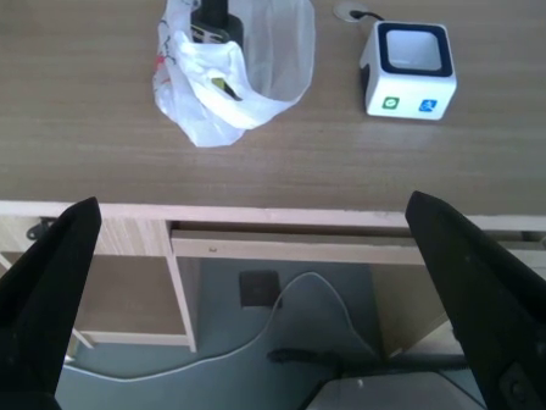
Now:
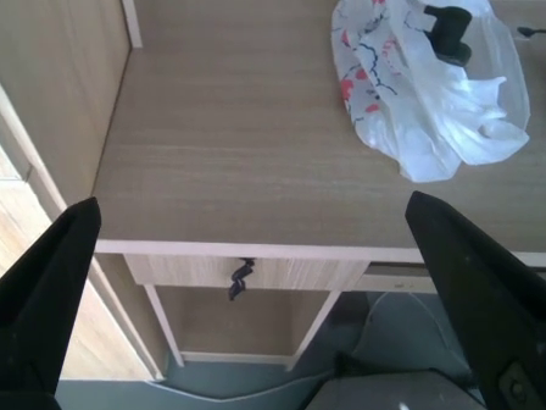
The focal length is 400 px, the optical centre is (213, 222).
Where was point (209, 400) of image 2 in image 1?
[114, 379]
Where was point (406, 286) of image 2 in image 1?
[220, 250]
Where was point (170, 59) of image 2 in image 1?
[15, 41]
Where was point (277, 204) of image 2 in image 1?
[65, 166]
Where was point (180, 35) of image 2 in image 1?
[33, 21]
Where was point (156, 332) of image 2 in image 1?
hidden
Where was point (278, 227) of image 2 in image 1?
[59, 186]
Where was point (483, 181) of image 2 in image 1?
[268, 146]
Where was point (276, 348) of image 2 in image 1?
[174, 327]
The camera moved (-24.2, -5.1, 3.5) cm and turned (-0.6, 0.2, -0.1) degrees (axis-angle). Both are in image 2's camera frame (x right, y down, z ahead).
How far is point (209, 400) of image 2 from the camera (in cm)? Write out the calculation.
In image 1: (114, 379)
Lens distortion: small
Without the rotation = (114, 379) rotated by (0.6, -0.2, 0.1) degrees = (113, 374)
Parallax in x = 113 − 209 = -96 px
Pixels from centre = 113 − 213 = -100 px
Depth = (focal length × move right − pixels from centre × move ahead) ÷ parallax = (400 × (-24.2) − (-100) × 3.5) ÷ (-96) = (-9680 − (-350)) ÷ (-96) = -9330 ÷ (-96) = 97.2 cm
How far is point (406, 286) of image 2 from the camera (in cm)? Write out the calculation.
In image 1: (220, 250)
Lens distortion: small
Without the rotation = (220, 250) rotated by (0.6, -0.2, 0.1) degrees = (219, 246)
Parallax in x = 219 − 406 = -187 px
Pixels from centre = 219 − 213 = 6 px
Depth = (focal length × move right − pixels from centre × move ahead) ÷ parallax = (400 × (-24.2) − 6 × 3.5) ÷ (-187) = (-9680 − 21) ÷ (-187) = -9701 ÷ (-187) = 51.9 cm
